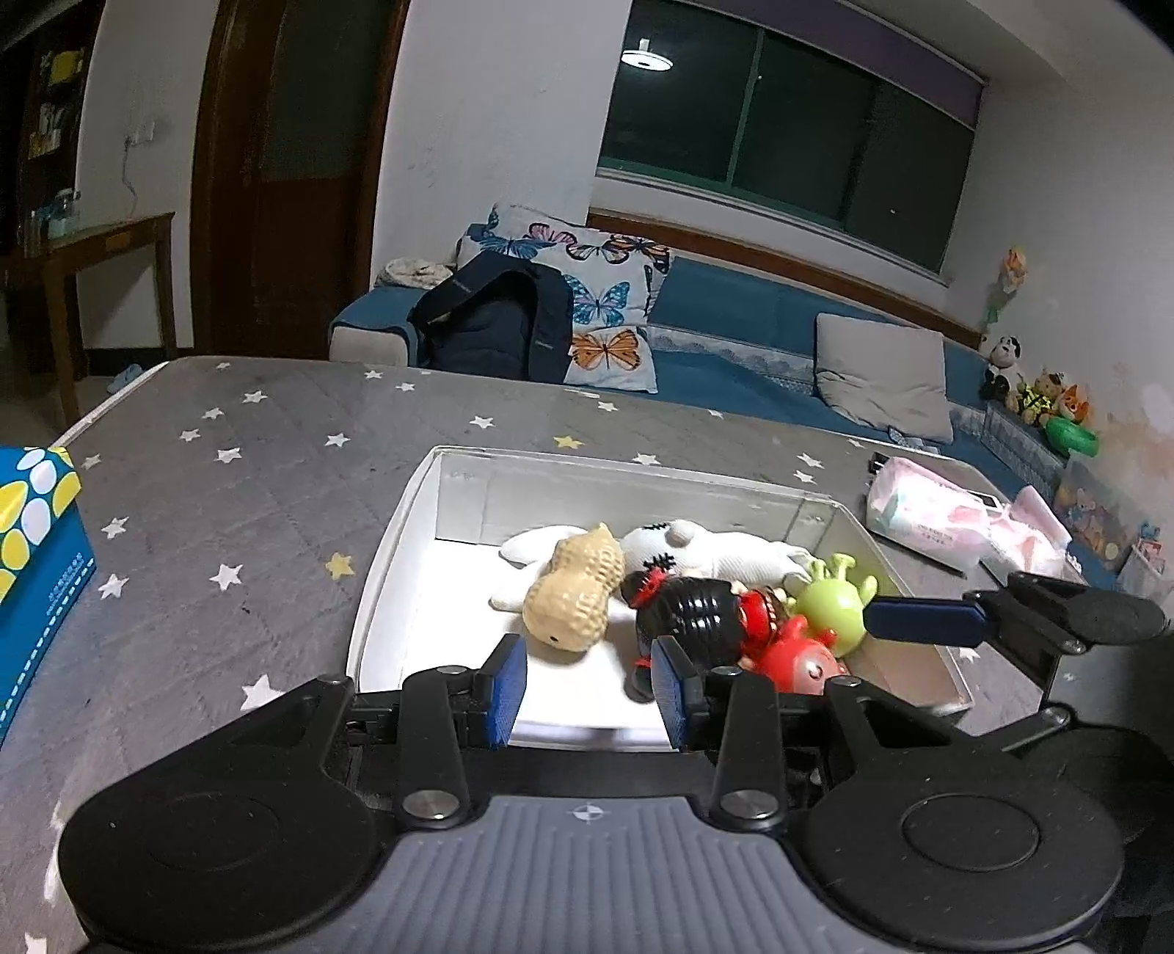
The white stuffed toy @ (705, 550) and the pink tissue pack @ (927, 514): which is further from the camera?
the pink tissue pack

As seen in the photo, which lies farther from the camera: the green alien toy @ (833, 598) or the blue sofa @ (734, 346)?
the blue sofa

Quick question, how long is the tan peanut toy @ (575, 590)?
about 2.8in

Tell me the distance between the camera and the red round toy @ (800, 663).
about 9.7in

I'm trying to figure out if the dark backpack @ (492, 319) or the white shallow box @ (412, 528) is closer to the camera. Which?
the white shallow box

